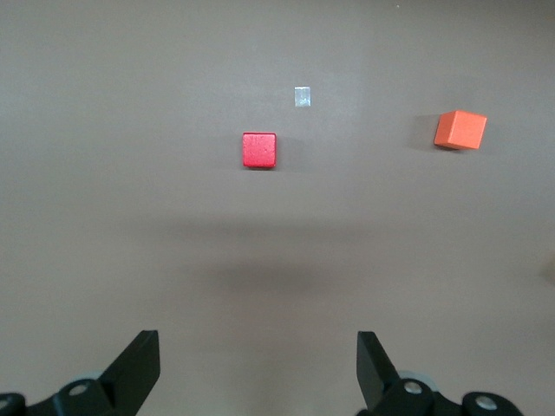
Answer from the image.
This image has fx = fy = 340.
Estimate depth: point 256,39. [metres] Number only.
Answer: 0.508
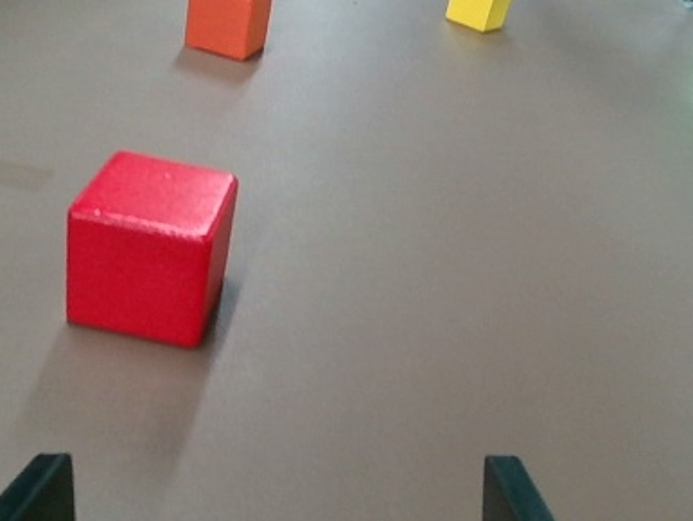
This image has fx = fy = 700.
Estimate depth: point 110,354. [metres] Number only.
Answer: 0.242
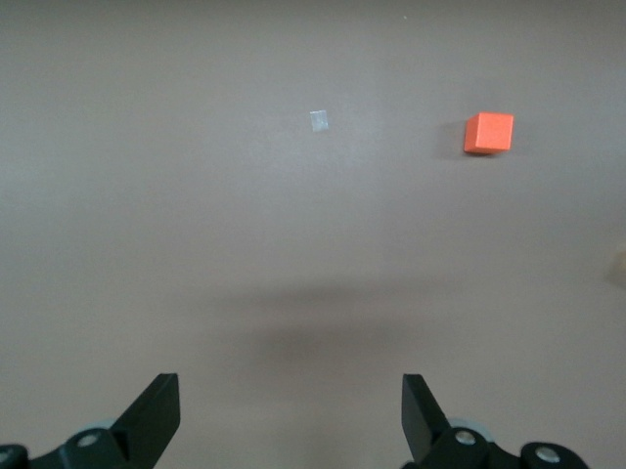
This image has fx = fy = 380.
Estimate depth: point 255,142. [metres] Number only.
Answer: 0.579
